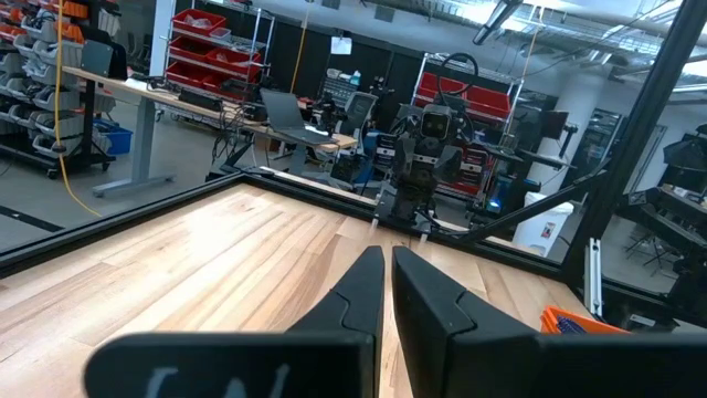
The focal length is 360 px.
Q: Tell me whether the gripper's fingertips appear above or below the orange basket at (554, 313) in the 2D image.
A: above
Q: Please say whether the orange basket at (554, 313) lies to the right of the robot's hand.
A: yes
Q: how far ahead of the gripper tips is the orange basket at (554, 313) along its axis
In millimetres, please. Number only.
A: 256
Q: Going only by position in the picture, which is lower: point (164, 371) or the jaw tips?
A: point (164, 371)
